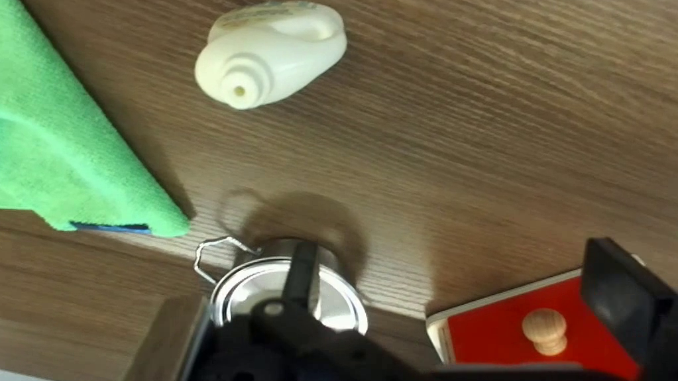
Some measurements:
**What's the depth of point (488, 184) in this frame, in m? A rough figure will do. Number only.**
0.29

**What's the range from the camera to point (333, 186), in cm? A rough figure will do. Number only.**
30

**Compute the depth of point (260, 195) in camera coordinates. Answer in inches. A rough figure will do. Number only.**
12

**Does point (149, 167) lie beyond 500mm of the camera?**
Nope

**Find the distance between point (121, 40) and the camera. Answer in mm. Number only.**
267

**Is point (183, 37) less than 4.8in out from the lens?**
Nope

